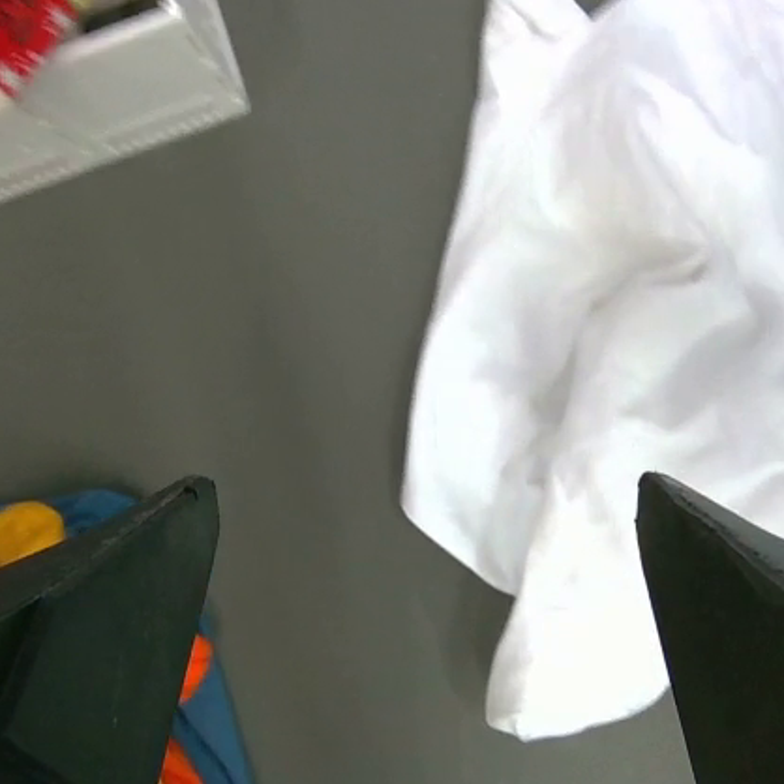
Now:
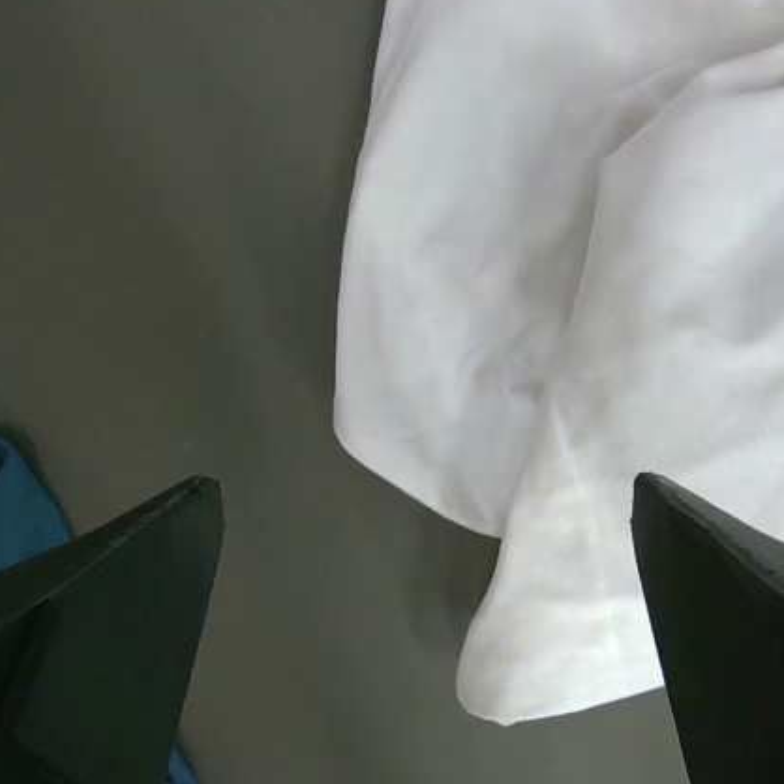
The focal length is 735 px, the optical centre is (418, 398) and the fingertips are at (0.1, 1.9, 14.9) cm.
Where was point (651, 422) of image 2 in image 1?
[618, 480]
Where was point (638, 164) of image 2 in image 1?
[601, 325]
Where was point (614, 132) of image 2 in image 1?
[585, 312]
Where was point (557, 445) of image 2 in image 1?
[558, 501]
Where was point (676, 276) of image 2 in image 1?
[628, 388]
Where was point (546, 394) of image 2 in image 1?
[549, 475]
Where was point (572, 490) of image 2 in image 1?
[570, 530]
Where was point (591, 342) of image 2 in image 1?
[577, 429]
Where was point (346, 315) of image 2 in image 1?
[415, 424]
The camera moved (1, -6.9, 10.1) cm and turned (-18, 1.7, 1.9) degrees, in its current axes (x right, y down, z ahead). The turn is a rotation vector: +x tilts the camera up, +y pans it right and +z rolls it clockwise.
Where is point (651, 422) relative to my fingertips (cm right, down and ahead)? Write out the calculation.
In image 1: (618, 480)
Lens distortion: small
Without the rotation = (618, 480) rotated by (18, -1.7, -1.9) degrees = (596, 240)
Shift in y = 240 − 422 = -182 px
Pixels from centre = 240 − 398 = -158 px
Depth = (focal length × move down − pixels from centre × move ahead) / shift = (735 × (-6.9) − (-158) × 10.1) / (-182) = (-5071.5 − (-1595.8)) / (-182) = -3475.7 / (-182) = 19.1 cm
Right of the camera = (x − centre x) × depth / focal length = (651 − 418) × 19.1 / 735 = 6.1 cm
Down from the camera = (y − centre y) × depth / focal length = (422 − 398) × 19.1 / 735 = 0.6 cm
From the fingertips = (right, down, depth) − fingertips = (6.1, 0.6, 19.1) − (0.1, 1.9, 14.9) = (6.0, -1.3, 4.2) cm
Between the fingers? no
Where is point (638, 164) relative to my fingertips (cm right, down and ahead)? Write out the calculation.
In image 1: (601, 325)
Lens distortion: small
Without the rotation = (601, 325) rotated by (18, -1.7, -1.9) degrees = (586, 71)
Shift in y = 71 − 164 = -93 px
Pixels from centre = 71 − 398 = -327 px
Depth = (focal length × move down − pixels from centre × move ahead) / shift = (735 × (-6.9) − (-327) × 10.1) / (-93) = (-5071.5 − (-3302.7)) / (-93) = -1768.8 / (-93) = 19.0 cm
Right of the camera = (x − centre x) × depth / focal length = (638 − 418) × 19.0 / 735 = 5.7 cm
Down from the camera = (y − centre y) × depth / focal length = (164 − 398) × 19.0 / 735 = -6.0 cm
From the fingertips = (right, down, depth) − fingertips = (5.7, -6.0, 19.0) − (0.1, 1.9, 14.9) = (5.6, -7.9, 4.1) cm
Between the fingers? no
